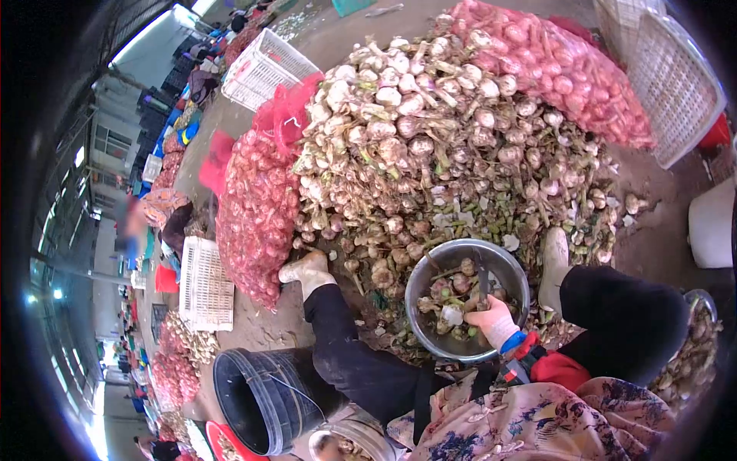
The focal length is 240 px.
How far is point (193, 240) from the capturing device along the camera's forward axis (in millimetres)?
980

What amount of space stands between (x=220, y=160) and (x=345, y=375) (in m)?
1.27

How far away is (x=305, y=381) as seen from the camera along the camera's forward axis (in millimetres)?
596

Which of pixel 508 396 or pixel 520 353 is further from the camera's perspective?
pixel 520 353

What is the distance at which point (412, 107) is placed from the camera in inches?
18.37

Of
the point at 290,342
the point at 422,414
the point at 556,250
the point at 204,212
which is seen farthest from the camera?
the point at 204,212

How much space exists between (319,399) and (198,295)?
0.90m

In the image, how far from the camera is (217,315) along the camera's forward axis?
105.1 cm

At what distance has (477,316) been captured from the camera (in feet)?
1.35

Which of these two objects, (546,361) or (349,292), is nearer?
(546,361)

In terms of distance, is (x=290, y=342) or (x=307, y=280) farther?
(x=290, y=342)

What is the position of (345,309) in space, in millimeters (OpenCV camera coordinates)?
(-134, 214, 679)

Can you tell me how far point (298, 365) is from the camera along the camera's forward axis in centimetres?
63.2

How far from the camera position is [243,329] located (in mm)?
1102

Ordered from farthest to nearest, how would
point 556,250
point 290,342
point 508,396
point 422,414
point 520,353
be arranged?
point 290,342 → point 556,250 → point 422,414 → point 520,353 → point 508,396

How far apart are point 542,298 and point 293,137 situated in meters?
0.92

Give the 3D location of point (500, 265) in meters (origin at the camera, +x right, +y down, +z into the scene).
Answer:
(0.277, 0.071, 0.551)

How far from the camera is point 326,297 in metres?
0.71

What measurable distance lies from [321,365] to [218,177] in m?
1.15

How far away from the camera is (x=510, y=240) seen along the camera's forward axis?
0.62 meters

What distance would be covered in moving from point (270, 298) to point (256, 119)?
886 millimetres

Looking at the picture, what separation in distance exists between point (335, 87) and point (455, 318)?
0.60 meters

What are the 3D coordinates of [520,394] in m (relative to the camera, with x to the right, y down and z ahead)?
(0.191, 0.231, 0.254)
